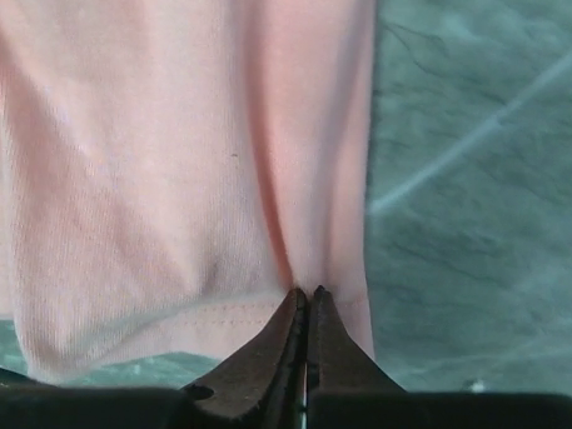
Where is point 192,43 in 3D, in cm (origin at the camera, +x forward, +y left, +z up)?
(12.0, 2.2, 4.0)

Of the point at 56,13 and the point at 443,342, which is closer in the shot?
the point at 56,13

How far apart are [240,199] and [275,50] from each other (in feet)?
0.130

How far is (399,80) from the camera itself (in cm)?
12.1

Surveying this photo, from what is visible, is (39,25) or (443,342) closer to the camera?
(39,25)

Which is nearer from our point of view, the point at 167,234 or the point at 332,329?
the point at 332,329

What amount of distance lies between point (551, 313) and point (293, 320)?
8.9 cm

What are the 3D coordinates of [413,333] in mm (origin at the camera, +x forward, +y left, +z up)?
(157, -42, -39)

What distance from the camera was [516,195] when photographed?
131 mm

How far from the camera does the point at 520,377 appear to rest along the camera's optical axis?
0.162 metres

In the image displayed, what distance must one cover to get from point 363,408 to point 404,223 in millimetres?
111

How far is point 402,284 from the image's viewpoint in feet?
0.487

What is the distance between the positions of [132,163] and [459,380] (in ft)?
0.420

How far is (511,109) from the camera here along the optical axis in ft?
0.395

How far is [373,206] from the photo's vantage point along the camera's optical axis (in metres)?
0.137

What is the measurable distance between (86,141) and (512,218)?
0.389ft

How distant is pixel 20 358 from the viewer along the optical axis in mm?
180

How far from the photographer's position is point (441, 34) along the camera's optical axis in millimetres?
115

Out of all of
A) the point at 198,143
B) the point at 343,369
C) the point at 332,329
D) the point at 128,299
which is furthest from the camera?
the point at 128,299

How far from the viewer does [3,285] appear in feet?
0.536

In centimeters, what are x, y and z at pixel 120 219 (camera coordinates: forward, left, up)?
(14.6, 4.7, -0.2)

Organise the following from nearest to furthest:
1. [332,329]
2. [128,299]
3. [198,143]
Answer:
[332,329] < [198,143] < [128,299]

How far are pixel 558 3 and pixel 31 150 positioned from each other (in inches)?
5.38
